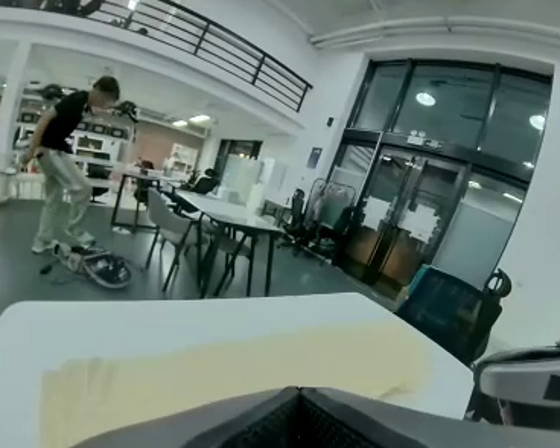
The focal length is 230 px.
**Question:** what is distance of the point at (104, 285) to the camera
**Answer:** That's 4.6 ft.

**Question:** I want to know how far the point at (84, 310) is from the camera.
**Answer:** The camera is 1.2 ft from the point at (84, 310).

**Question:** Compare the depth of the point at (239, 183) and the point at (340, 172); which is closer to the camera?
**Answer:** That would be the point at (340, 172).

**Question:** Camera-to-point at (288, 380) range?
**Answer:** About 1.2 ft.

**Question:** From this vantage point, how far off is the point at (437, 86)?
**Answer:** Around 12.0 ft.

